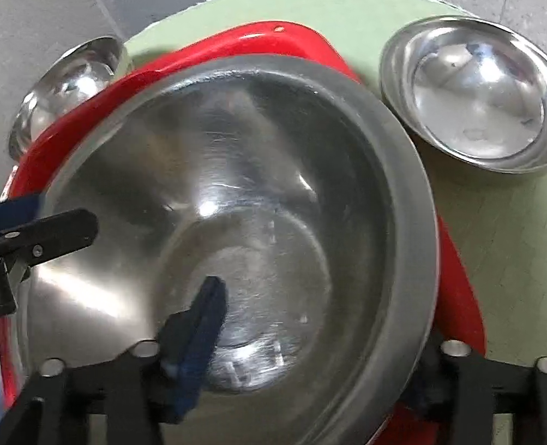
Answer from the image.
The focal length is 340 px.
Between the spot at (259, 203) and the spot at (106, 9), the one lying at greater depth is the spot at (106, 9).
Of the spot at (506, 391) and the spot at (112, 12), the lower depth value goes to the spot at (506, 391).
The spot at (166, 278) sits 17.0 cm from the camera.
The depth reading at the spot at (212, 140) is 15.9 cm.
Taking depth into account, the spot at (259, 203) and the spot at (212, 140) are 3.9 cm apart.
